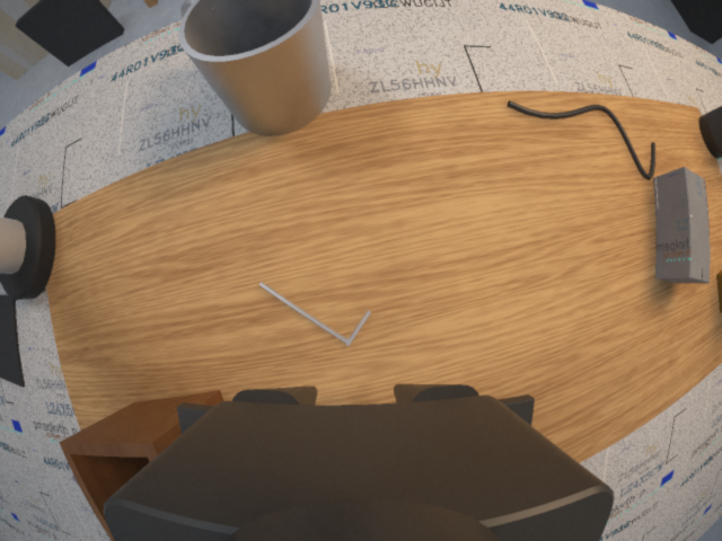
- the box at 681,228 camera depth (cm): 15.7
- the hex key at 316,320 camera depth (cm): 17.9
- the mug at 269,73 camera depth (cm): 12.2
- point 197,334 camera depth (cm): 18.1
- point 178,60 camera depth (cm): 18.7
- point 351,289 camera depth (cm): 18.3
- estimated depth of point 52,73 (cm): 95.3
